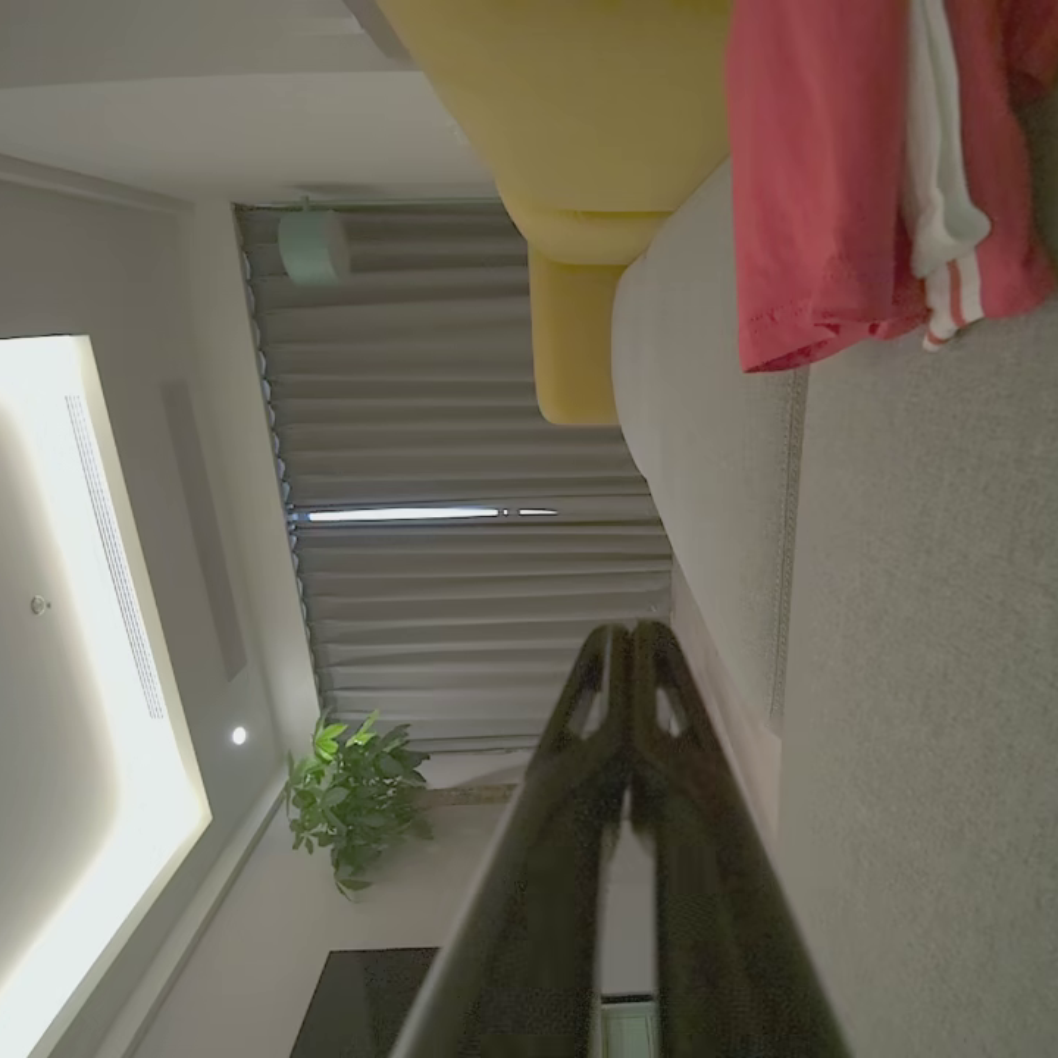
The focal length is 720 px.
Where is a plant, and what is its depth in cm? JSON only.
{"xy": [357, 781], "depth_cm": 337.7}
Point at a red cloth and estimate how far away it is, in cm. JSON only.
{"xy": [814, 49], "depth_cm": 18.4}
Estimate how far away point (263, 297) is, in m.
3.41
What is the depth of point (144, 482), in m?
3.06
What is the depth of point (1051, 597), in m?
0.17
